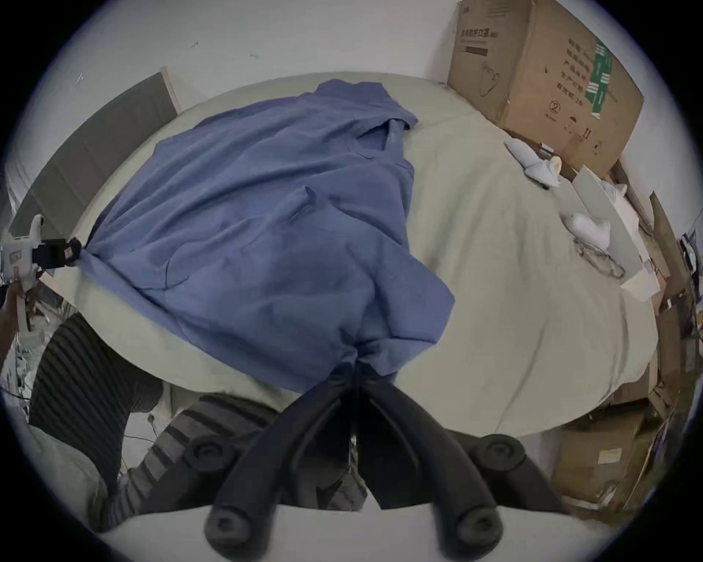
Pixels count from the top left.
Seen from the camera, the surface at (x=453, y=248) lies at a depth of 16.3 cm.
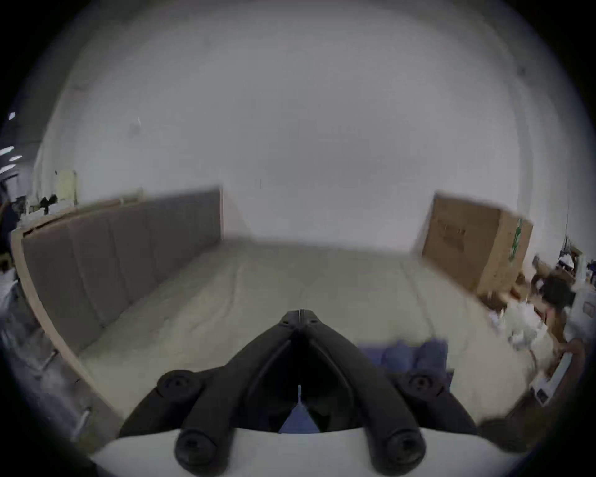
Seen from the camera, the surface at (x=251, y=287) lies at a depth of 65.8 cm.
